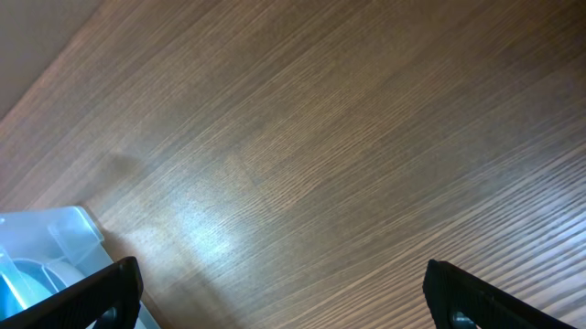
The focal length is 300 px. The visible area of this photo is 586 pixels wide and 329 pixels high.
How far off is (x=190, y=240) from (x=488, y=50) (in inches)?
16.72

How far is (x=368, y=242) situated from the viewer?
352 mm

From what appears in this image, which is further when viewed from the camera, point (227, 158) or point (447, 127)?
point (227, 158)

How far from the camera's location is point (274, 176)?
0.375 m

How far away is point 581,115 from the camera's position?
29.4 cm

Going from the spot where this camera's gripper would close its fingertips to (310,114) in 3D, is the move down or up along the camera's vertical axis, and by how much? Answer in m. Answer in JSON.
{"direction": "up", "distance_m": 0.094}

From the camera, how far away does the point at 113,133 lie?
429 millimetres

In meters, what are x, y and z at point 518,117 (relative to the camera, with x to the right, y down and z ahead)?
(0.238, -0.048, 0.307)

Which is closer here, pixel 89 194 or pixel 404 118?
pixel 404 118

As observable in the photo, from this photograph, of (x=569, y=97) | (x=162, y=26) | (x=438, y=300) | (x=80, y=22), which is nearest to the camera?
(x=438, y=300)

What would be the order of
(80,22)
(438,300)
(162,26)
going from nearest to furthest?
(438,300) < (162,26) < (80,22)

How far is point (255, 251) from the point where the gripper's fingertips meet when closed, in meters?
0.306

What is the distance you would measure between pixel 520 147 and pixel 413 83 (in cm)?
12.9

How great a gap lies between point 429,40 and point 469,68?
5.2cm

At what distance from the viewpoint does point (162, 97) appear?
15.97 inches

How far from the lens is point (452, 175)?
32.5 cm

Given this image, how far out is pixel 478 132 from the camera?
317 millimetres

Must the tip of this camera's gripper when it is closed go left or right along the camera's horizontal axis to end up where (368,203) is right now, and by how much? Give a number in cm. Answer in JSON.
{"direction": "right", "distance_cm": 9.2}

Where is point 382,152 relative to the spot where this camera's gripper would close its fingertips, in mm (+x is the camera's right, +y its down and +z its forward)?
(106, -48, 247)

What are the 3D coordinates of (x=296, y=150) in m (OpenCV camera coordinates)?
(0.007, -0.016, 0.366)

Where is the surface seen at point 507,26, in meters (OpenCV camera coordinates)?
(0.225, -0.142, 0.304)

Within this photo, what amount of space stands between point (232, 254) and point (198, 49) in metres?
0.275

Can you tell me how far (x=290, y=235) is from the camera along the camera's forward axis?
37.4 centimetres

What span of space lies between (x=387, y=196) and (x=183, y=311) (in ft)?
1.064

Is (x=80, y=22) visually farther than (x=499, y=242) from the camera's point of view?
Yes

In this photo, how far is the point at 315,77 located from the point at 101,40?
31.9cm

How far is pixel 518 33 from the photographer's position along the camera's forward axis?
0.302 m
